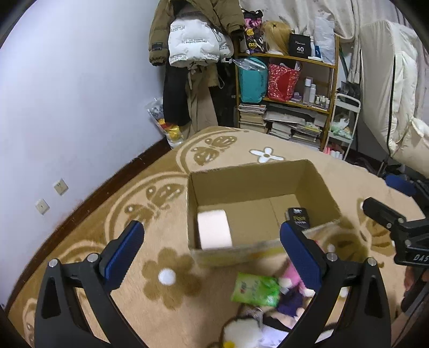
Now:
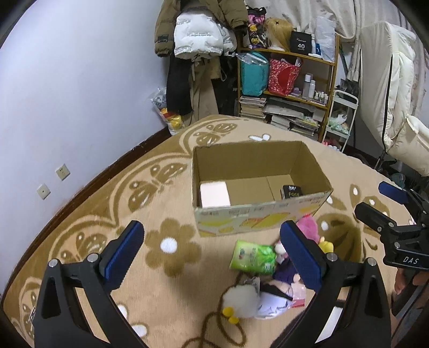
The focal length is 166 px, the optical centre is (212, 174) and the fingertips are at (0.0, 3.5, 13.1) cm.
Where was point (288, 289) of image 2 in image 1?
[291, 322]
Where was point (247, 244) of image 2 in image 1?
[249, 277]
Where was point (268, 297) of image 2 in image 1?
[270, 330]
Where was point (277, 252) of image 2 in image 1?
[281, 285]
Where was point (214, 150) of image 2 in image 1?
[212, 175]
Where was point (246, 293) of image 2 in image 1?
[248, 327]
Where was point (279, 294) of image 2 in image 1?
[281, 329]
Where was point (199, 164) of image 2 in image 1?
[196, 190]
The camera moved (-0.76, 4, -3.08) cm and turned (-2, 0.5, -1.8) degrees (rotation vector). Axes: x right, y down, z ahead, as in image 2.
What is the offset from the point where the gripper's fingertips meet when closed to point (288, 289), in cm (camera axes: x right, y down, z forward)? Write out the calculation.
Same point in image 1: (291, 322)
Lens distortion: too large to triangulate
Depth ≈ 18.3 cm
Right of the camera ≈ 11.3 cm
Down from the camera ≈ 17.2 cm
Offset = (right, down, depth) − fingertips = (11.3, 17.2, 18.3) − (0.0, 3.5, 13.1) = (11.3, 13.7, 5.2) cm
Between the fingers? no
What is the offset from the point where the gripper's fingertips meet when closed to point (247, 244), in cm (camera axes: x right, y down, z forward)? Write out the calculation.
Same point in image 1: (249, 277)
Lens distortion: too large to triangulate
Depth ≈ 26.5 cm
Right of the camera ≈ 6.1 cm
Down from the camera ≈ 12.2 cm
Offset = (right, down, depth) − fingertips = (6.1, 12.2, 26.5) − (0.0, 3.5, 13.1) = (6.1, 8.7, 13.4) cm
Between the fingers? no
